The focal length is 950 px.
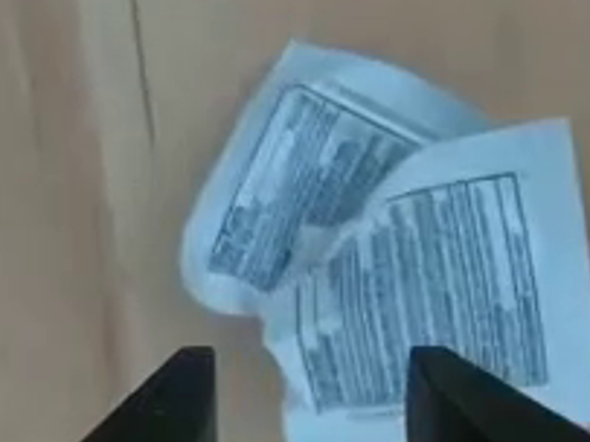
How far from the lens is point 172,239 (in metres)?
0.171

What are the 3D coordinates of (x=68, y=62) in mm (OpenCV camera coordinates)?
(-43, -30, 177)

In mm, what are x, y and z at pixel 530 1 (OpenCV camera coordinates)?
(37, -35, 153)

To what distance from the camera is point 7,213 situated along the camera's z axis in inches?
7.14

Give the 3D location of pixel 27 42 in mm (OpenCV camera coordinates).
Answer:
(-51, -34, 179)

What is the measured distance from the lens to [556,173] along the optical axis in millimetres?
138

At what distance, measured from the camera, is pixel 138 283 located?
0.174m

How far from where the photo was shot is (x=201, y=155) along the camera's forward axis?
0.553 feet

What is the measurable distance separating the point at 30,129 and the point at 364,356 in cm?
8.0

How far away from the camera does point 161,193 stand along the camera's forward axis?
172 mm

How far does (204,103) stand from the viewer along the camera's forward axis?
0.555 ft

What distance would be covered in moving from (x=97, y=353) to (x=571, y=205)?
0.295ft

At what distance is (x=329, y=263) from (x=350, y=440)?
0.028 metres

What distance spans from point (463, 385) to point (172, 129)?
0.299 feet

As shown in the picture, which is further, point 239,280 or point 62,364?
point 62,364

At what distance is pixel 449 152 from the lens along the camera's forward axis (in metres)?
0.143

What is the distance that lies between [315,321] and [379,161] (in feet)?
0.092

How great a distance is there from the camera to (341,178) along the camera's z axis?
155 millimetres
